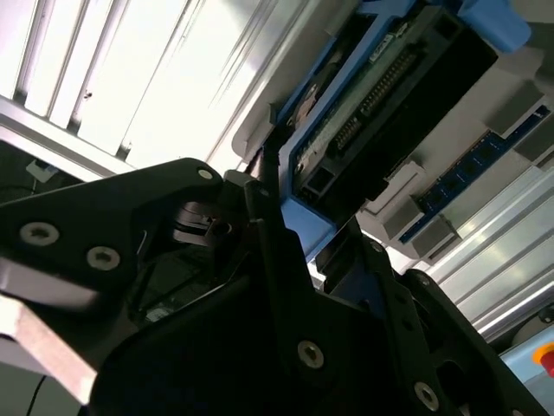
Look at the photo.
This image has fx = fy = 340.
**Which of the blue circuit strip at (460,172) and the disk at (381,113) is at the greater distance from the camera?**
Farther: the blue circuit strip

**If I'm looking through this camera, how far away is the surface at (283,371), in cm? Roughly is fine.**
I'd say 6 cm.

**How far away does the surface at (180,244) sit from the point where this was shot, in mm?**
Looks like 110 mm.

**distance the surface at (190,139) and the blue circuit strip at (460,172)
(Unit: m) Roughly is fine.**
My estimate is 0.21 m.

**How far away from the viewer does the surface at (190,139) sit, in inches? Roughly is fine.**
11 in from the camera.

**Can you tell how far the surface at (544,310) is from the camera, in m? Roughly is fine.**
The surface at (544,310) sits about 0.36 m away.

